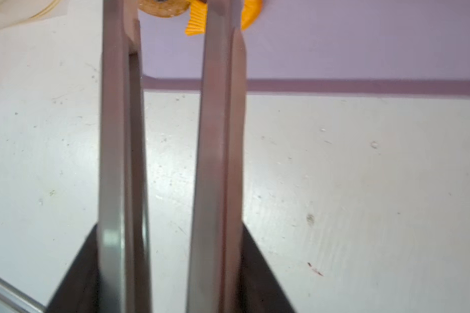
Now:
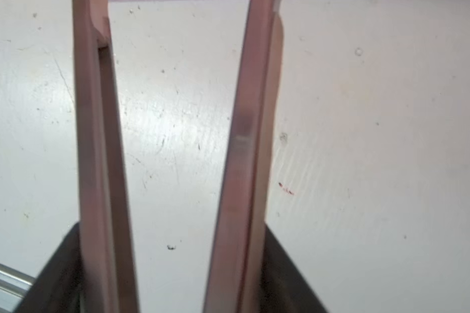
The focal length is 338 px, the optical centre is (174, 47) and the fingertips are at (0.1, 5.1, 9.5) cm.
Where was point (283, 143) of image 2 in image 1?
[310, 224]
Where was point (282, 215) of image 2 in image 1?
[313, 295]
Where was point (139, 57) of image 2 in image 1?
[183, 136]
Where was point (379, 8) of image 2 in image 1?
[390, 108]
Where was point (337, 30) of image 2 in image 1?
[353, 125]
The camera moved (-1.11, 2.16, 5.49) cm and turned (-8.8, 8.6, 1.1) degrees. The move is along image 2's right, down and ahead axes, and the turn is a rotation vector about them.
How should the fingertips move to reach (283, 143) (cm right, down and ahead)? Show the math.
Same point in image 1: (310, 224)
Lens distortion: small
Without the rotation = (310, 224) rotated by (8.8, -8.6, -1.1) degrees = (250, 154)
Parallax in x = 250 - 283 = -33 px
Pixels from centre = 250 - 174 = 76 px
Depth = (focal length * move right - pixels from centre * move ahead) / parallax = (338 * (-1.11) - 76 * 5.49) / (-33) = (-375.18 - 417.24) / (-33) = -792.42 / (-33) = 24.0 cm
Right of the camera ≈ 7.7 cm
Down from the camera ≈ 6.4 cm
From the fingertips = (right, down, depth) - fingertips = (7.7, 6.4, 24.0) - (0.1, 5.1, 9.5) = (7.6, 1.3, 14.5) cm
Would closing now pinch that exact spot? no
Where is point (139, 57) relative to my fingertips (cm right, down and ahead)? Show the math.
Same point in image 1: (183, 136)
Lens distortion: small, but non-square pixels can throw off triangulation
Depth ≈ 24.6 cm
Right of the camera = (x - centre x) * depth / focal length = (139 - 174) * 24.6 / 338 = -2.5 cm
Down from the camera = (y - centre y) * depth / focal length = (57 - 47) * 24.6 / 338 = 0.7 cm
From the fingertips = (right, down, depth) - fingertips = (-2.5, 0.7, 24.6) - (0.1, 5.1, 9.5) = (-2.6, -4.4, 15.1) cm
Would closing now pinch that exact spot? no
